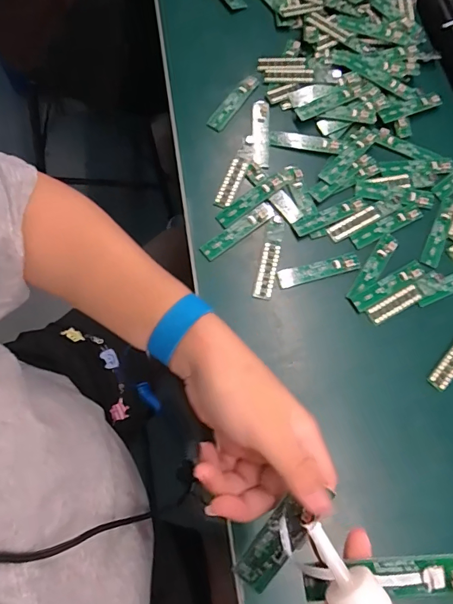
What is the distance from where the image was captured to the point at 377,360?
0.396 m

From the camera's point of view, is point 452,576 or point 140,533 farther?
point 140,533

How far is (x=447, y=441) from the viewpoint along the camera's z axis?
1.236 ft

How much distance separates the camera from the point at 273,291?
40.7 cm

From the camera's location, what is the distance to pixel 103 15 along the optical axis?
715mm

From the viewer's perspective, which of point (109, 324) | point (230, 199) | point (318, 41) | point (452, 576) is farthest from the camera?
point (318, 41)

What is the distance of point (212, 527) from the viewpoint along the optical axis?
1.743 ft

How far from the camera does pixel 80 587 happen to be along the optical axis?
0.291 meters

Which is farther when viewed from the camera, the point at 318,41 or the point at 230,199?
the point at 318,41

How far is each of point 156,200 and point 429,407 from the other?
80.8 centimetres

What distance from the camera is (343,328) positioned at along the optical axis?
402mm

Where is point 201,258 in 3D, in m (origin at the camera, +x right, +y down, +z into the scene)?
(-0.025, -0.042, 0.414)

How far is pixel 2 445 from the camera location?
0.232m

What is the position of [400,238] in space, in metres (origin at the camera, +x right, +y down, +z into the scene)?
(0.178, -0.065, 0.432)

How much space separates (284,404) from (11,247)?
20.0 cm

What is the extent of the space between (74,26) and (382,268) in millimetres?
691

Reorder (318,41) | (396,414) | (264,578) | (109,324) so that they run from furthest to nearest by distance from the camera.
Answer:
(318,41)
(396,414)
(109,324)
(264,578)

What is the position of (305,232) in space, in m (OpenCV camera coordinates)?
(0.080, -0.070, 0.427)

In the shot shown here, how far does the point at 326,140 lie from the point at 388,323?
208 millimetres

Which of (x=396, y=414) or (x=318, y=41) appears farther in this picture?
(x=318, y=41)

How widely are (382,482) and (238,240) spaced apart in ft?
0.831

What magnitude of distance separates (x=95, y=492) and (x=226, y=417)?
0.543 feet

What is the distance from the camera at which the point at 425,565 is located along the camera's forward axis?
0.194 m
